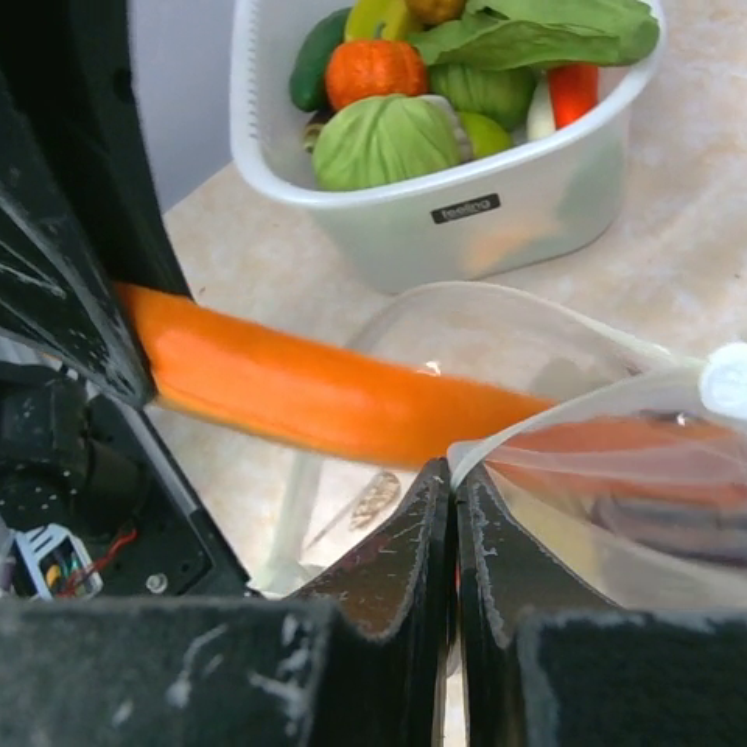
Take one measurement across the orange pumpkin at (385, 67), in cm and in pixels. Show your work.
True size ≈ 7.2 cm
Opposite edges: (326, 79), (421, 61)
Size in pixels = √((421 − 326)² + (79 − 61)²) = 97 px
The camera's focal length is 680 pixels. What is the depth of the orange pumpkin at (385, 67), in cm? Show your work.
Distance from the camera = focal length × true size ÷ size in pixels = 680 × 7.2 ÷ 97 = 50.5 cm
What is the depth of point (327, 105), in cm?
53.1
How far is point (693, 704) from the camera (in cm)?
3.0
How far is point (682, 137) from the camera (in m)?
0.56
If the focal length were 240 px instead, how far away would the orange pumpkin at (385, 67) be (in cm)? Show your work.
Distance from the camera = focal length × true size ÷ size in pixels = 240 × 7.2 ÷ 97 = 17.8 cm
